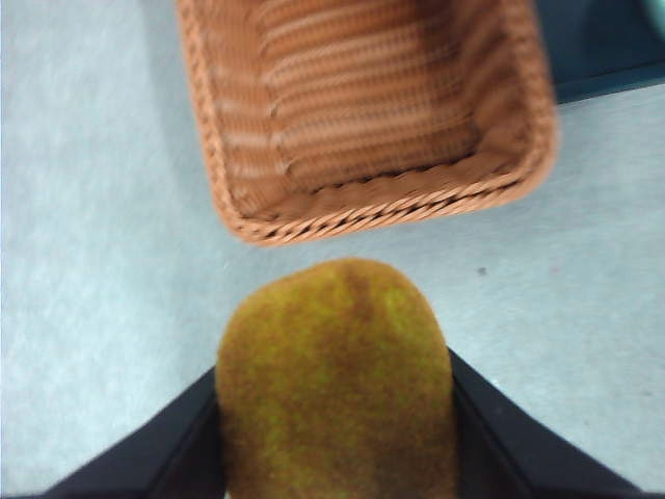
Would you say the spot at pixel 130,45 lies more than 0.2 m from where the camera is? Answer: yes
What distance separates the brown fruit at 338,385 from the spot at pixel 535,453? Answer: 0.034 m
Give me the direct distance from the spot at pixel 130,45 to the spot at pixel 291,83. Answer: 0.140 m
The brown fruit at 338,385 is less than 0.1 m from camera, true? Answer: yes
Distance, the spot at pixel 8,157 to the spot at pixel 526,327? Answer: 0.420 m
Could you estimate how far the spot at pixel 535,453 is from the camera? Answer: 0.076 m
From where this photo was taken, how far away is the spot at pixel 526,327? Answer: 0.306 m
